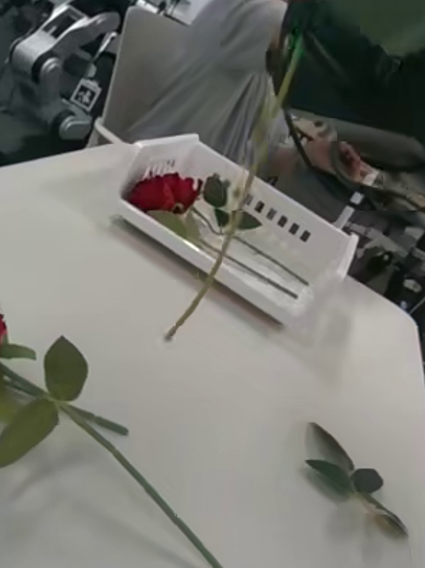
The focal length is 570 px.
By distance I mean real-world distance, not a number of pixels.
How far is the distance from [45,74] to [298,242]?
5.103 ft

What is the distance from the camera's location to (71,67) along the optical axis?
2.254 metres

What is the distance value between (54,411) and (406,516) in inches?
15.96

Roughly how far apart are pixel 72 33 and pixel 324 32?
210.7 centimetres

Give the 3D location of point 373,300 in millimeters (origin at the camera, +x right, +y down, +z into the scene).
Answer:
(326, 32, 1133)

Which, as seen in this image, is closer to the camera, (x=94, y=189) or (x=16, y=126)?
(x=94, y=189)

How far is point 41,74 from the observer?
2.128 meters

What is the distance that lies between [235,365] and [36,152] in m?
1.886

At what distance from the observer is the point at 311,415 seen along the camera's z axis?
688 millimetres

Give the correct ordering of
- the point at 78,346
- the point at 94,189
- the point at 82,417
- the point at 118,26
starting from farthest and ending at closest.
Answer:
the point at 118,26 → the point at 94,189 → the point at 78,346 → the point at 82,417

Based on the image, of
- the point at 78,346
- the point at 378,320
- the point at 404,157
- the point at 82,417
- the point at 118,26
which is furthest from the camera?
the point at 118,26

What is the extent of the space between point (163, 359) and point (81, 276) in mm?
151

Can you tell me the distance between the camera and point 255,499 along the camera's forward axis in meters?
0.532

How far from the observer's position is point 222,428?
0.590m

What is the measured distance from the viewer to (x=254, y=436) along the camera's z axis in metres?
0.606

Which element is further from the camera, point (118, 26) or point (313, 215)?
point (118, 26)

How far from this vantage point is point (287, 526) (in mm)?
522

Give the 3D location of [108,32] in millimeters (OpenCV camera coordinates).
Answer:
(-416, -1009, 2201)

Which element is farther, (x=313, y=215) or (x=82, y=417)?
(x=313, y=215)

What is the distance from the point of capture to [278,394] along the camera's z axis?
69.1 centimetres

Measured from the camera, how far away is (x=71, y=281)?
67.7 centimetres

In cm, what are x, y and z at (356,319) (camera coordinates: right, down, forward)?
(25.6, 6.2, 100.2)

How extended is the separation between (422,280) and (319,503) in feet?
2.759
